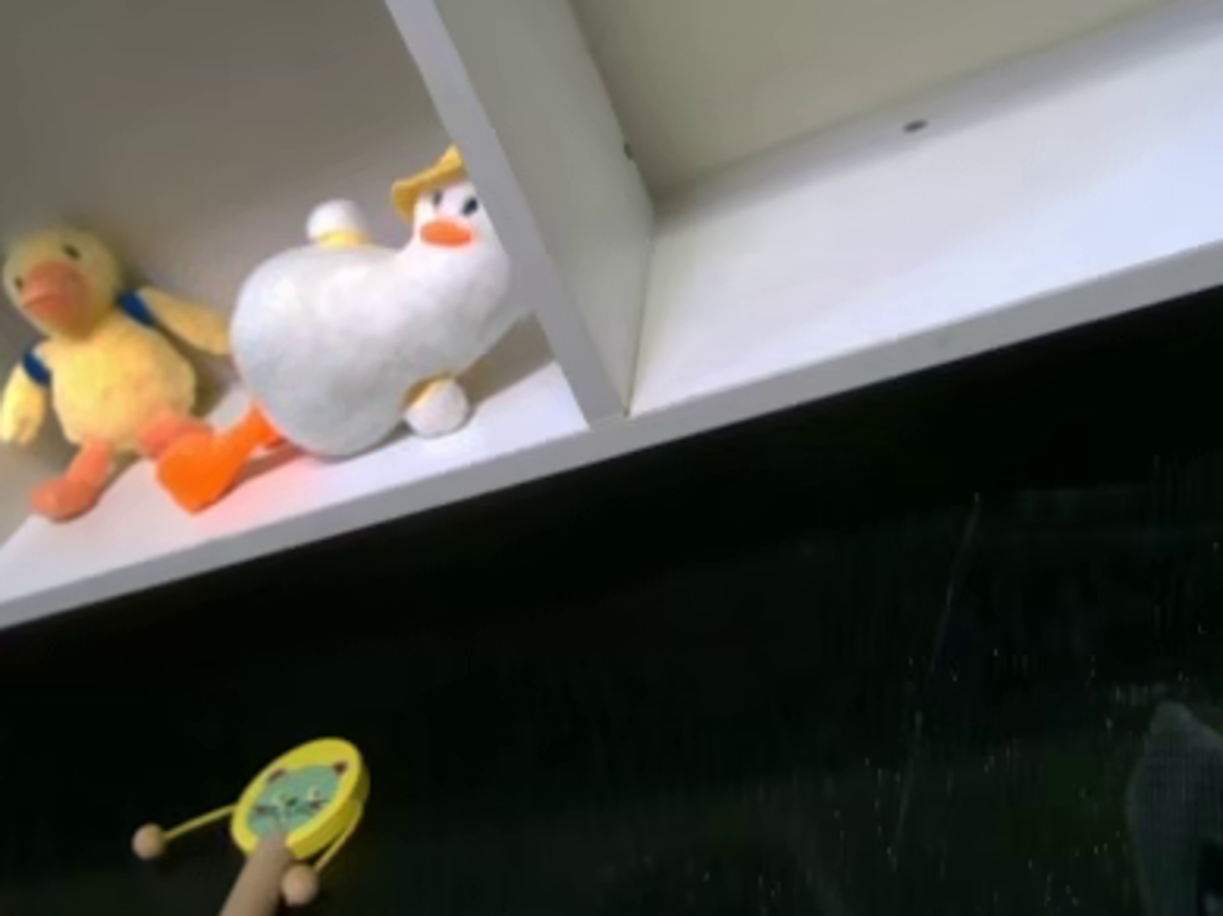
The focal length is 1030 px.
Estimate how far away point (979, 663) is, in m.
0.29
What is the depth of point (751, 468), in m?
0.42
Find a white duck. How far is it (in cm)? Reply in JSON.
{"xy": [365, 321], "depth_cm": 34.7}
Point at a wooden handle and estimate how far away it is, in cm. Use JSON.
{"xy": [249, 914], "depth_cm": 31.7}
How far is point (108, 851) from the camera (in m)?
0.40
